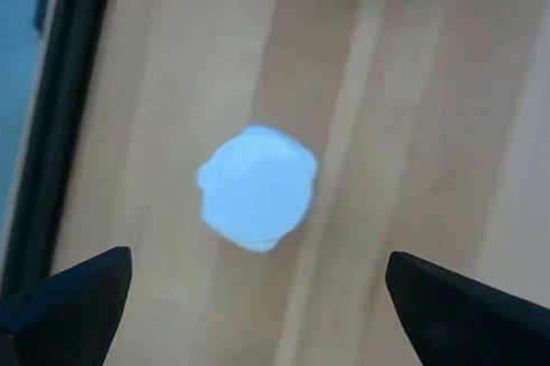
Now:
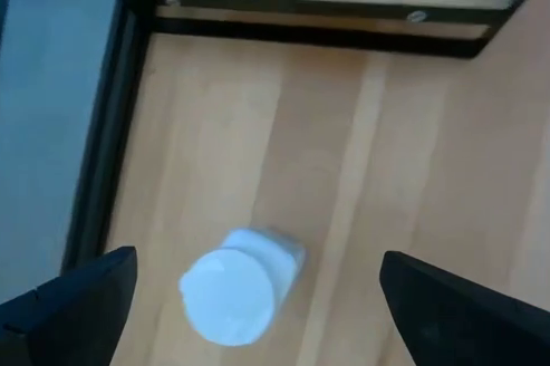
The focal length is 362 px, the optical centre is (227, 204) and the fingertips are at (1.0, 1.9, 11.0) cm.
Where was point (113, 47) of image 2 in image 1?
out of view
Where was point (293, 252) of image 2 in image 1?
[310, 150]
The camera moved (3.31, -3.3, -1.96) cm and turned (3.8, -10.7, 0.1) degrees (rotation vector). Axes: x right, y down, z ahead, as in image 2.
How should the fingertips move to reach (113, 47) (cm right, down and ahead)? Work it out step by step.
Match in image 1: out of view, so can't triangulate
Depth: about 23.8 cm
Right of the camera = (x - centre x) * depth / focal length = (113 - 227) * 23.8 / 362 = -7.5 cm
Down from the camera = (y - centre y) * depth / focal length = (47 - 204) * 23.8 / 362 = -10.3 cm
From the fingertips = (right, down, depth) - fingertips = (-7.5, -10.3, 23.8) - (1.0, 1.9, 11.0) = (-8.5, -12.2, 12.8) cm
Is that point where the fingertips would close? no
